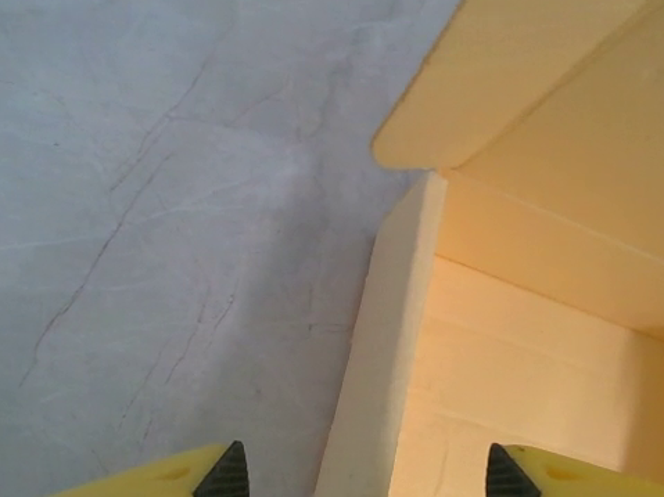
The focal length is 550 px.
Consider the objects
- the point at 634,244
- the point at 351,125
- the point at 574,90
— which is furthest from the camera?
the point at 351,125

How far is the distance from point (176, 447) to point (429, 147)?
0.097m

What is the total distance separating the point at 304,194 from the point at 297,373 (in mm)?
55

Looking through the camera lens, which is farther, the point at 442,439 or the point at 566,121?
the point at 442,439

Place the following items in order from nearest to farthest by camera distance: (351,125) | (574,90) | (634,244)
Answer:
(574,90) → (634,244) → (351,125)

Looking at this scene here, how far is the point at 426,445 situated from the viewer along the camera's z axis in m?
0.156

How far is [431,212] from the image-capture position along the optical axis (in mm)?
130

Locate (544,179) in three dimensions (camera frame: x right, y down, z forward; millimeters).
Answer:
(50, -16, 125)

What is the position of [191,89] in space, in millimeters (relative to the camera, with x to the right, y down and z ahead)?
(-43, -49, 173)

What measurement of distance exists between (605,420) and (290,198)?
0.419 feet

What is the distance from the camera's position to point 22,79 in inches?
6.25

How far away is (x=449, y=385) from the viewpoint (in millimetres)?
164

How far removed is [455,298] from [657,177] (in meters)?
0.075

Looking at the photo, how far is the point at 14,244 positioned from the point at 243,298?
2.35 inches

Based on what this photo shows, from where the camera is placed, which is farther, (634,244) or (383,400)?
(634,244)

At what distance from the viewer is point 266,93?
0.591 feet

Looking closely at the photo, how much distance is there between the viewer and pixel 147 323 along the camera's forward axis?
0.146m

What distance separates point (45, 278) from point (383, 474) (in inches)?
3.88

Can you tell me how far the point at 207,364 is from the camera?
0.147m

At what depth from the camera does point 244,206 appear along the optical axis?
165 millimetres

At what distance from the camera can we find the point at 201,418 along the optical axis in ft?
0.467

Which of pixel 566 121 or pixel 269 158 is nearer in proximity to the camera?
pixel 566 121

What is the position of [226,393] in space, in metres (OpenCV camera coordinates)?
(-0.028, 0.039, 0.146)
